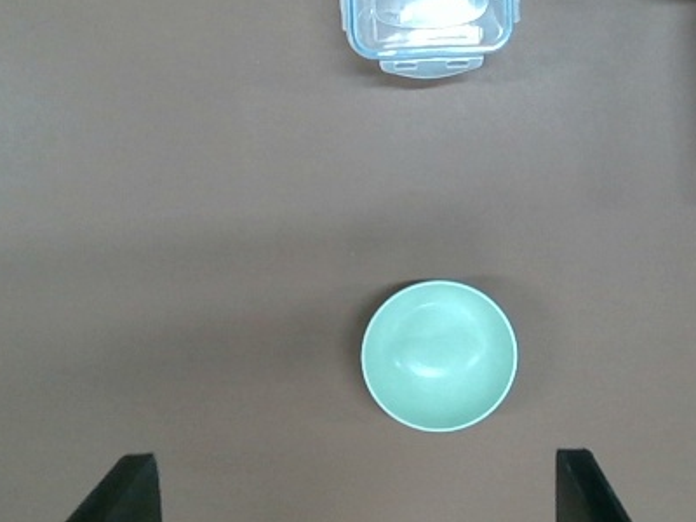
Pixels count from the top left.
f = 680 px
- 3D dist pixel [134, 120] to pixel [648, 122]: 468 mm
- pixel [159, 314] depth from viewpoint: 657 mm
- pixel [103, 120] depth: 627 mm
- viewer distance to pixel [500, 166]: 605 mm
